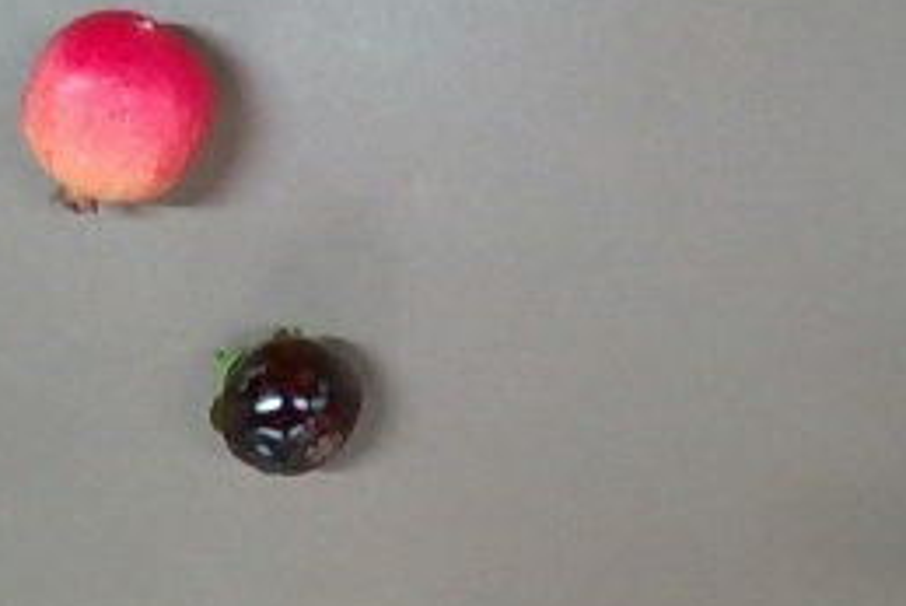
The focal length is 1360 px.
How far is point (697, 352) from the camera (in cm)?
60.2
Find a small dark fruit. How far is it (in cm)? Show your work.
Location: (285, 415)
Opposite edges: (221, 372), (349, 436)
Apparent size = √((349 - 221)² + (436 - 372)²) = 143 px
True size ≈ 6.1 cm
Depth = focal length × true size / apparent size = 1360 × 6.1 / 143 = 58.0 cm
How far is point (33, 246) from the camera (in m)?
0.62
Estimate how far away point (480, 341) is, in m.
0.61
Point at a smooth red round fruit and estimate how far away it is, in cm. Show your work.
Location: (113, 110)
Opposite edges: (66, 205), (159, 21)
Apparent size = √((159 - 66)² + (205 - 21)²) = 206 px
True size ≈ 8.6 cm
Depth = focal length × true size / apparent size = 1360 × 8.6 / 206 = 56.8 cm
